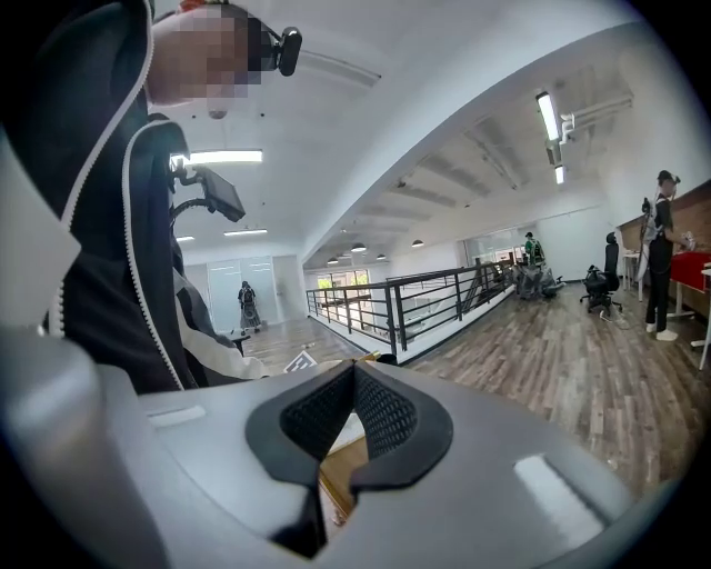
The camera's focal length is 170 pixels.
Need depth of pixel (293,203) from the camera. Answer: 4520 millimeters
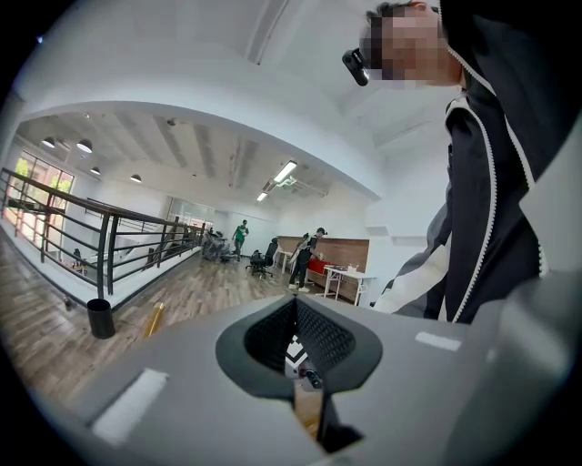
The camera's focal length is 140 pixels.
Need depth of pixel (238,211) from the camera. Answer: 5838 millimeters
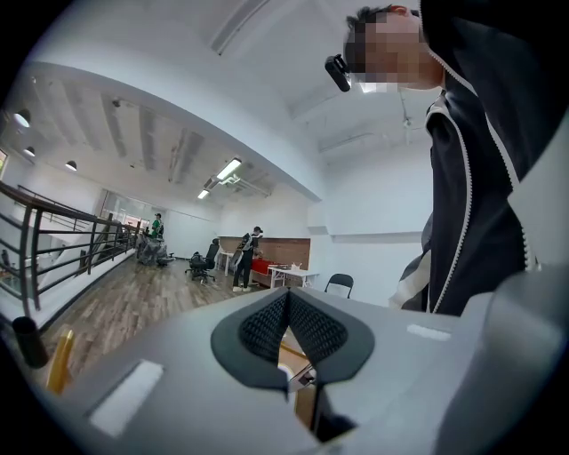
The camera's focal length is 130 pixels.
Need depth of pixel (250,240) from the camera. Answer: 3348 millimeters
